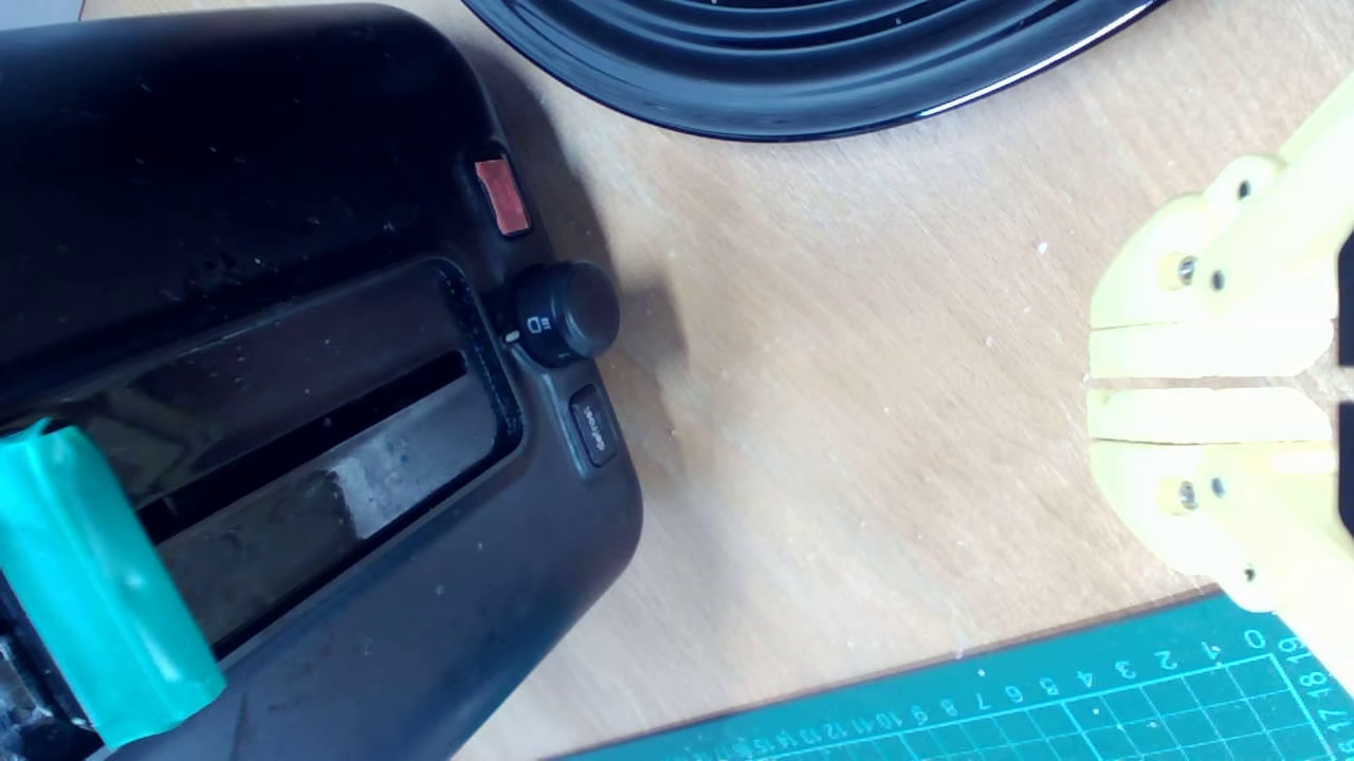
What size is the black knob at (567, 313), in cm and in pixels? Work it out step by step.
Real size: about 3.9 cm
Opposite edges: (516, 322), (618, 305)
Apparent size = sqrt((618 - 516)^2 + (322 - 305)^2) = 103 px
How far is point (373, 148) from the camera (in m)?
0.234
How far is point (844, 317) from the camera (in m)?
0.287
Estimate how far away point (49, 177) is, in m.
0.163
